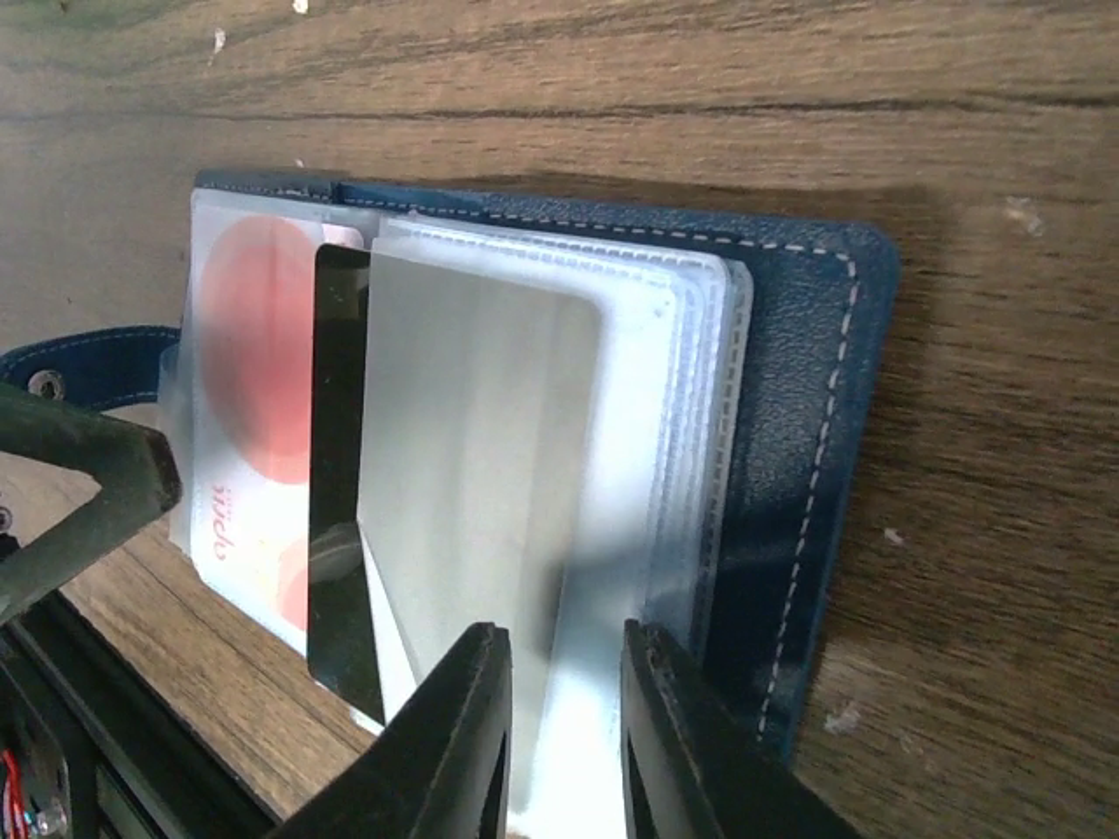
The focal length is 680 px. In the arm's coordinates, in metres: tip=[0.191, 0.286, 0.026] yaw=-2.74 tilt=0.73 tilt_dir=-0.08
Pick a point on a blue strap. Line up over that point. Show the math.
Blue strap: at (107, 367)
Where the gripper would land: (584, 655)
Offset right in the image ≈ -0.123 m
Offset up in the image ≈ 0.038 m
Image right, in the arm's axes = (cos(yaw), sin(yaw)) = (cos(-2.74), sin(-2.74)) = (-0.920, -0.391)
Image up, in the arm's axes = (-sin(yaw), cos(yaw)) = (0.391, -0.920)
Move = offset right × image right + offset up × image up = -0.123 × (-0.920, -0.391) + 0.038 × (0.391, -0.920) = (0.128, 0.013) m
Target = tip + move = (0.191, 0.286) + (0.128, 0.013) = (0.319, 0.299) m
Length of the move = √(0.128² + 0.013²) = 0.129 m
Lined up to begin with (within 0.02 m)? 0.129 ≥ 0.02, so no
